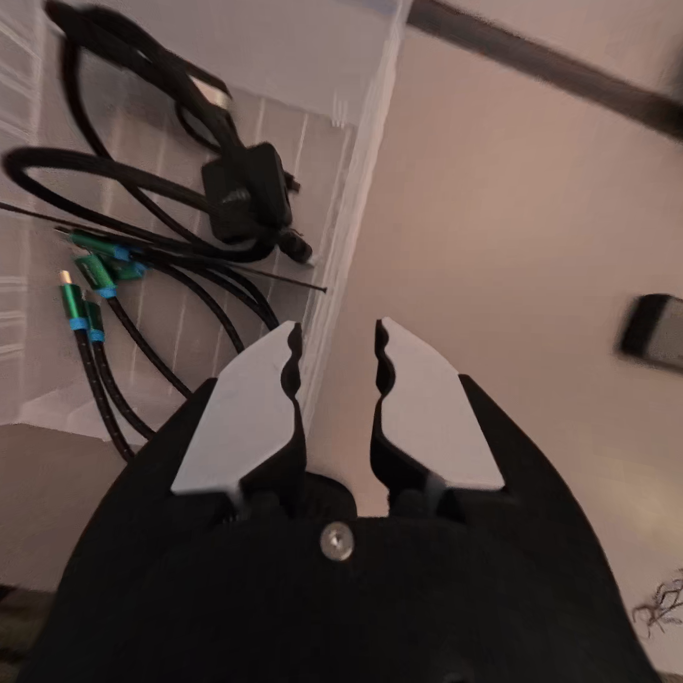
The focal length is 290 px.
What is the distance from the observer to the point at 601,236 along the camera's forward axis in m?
0.261

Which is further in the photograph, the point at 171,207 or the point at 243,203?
the point at 171,207

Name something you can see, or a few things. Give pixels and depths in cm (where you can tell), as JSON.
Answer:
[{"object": "dark strip", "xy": [554, 70], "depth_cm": 23.2}, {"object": "black HDMI switch", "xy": [245, 196]}, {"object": "bin", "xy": [354, 207], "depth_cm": 18.4}]

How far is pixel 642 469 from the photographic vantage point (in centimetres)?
31.2

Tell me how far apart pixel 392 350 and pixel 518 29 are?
30.0 cm

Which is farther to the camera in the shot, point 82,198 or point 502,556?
point 82,198

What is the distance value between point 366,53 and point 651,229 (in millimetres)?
293

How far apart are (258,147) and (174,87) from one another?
3.96 inches

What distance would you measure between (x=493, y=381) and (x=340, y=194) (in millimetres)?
225

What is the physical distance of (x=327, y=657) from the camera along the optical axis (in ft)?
0.126

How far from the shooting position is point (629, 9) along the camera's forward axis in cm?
22.6

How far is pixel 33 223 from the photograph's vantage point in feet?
0.637

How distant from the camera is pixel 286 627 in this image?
4.1 cm

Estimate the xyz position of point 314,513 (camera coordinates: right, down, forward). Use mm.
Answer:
(-26, 164, 274)

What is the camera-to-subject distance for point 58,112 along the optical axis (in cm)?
19.4

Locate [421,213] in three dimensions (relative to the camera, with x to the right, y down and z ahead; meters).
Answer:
(0.069, -0.111, 0.248)

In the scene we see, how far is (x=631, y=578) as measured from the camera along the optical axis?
1.179ft

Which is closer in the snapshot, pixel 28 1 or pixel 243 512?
pixel 243 512
